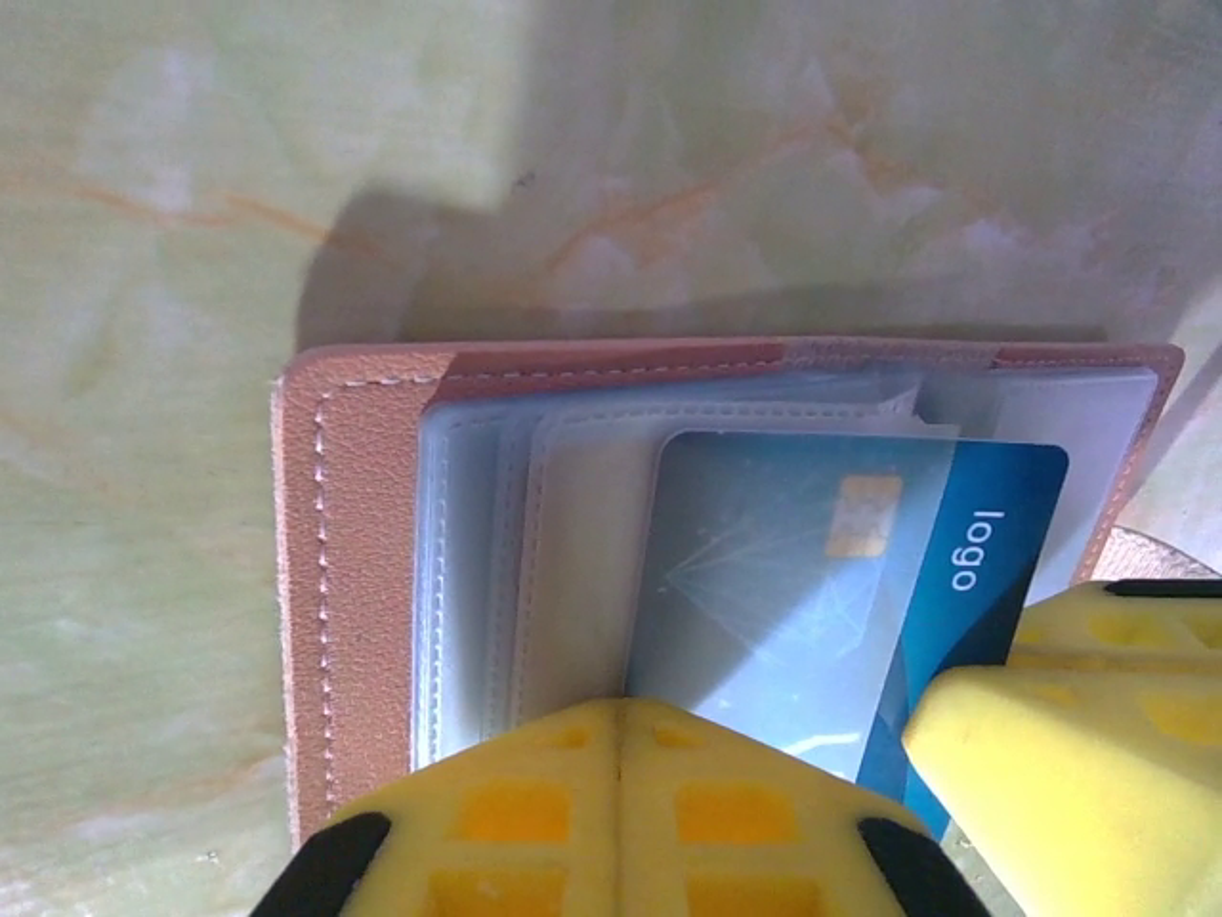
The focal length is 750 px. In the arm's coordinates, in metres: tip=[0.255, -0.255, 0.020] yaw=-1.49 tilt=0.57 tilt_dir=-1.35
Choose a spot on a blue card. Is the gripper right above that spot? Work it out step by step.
Blue card: pixel (1012, 497)
Going straight down, the gripper lands at: (619, 692)
Error right in the image ≈ 0.048 m
Error up in the image ≈ 0.022 m
Image right, in the arm's axes = (cos(yaw), sin(yaw)) = (cos(-1.49), sin(-1.49)) = (0.081, -0.997)
Image up, in the arm's axes = (-sin(yaw), cos(yaw)) = (0.997, 0.081)
Move = error right * image right + error up * image up = 0.048 * (0.081, -0.997) + 0.022 * (0.997, 0.081) = (0.026, -0.046) m
Target = tip + move = (0.255, -0.255) + (0.026, -0.046) = (0.281, -0.301) m
Distance to move = sqrt(0.026^2 + (-0.046)^2) = 0.053 m
Lined up (within 0.02 m)? 0.053 >= 0.02, so no
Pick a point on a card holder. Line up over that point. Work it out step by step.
Card holder: pixel (354, 574)
Going straight down, the gripper lands at: (619, 692)
Error right in the image ≈ -0.028 m
Error up in the image ≈ 0.024 m
Image right, in the arm's axes = (cos(yaw), sin(yaw)) = (cos(-1.49), sin(-1.49)) = (0.081, -0.997)
Image up, in the arm's axes = (-sin(yaw), cos(yaw)) = (0.997, 0.081)
Move = error right * image right + error up * image up = -0.028 * (0.081, -0.997) + 0.024 * (0.997, 0.081) = (0.022, 0.030) m
Target = tip + move = (0.255, -0.255) + (0.022, 0.030) = (0.277, -0.225) m
Distance to move = sqrt(0.022^2 + 0.030^2) = 0.037 m
Lined up to begin with (within 0.02 m)? 0.037 >= 0.02, so no
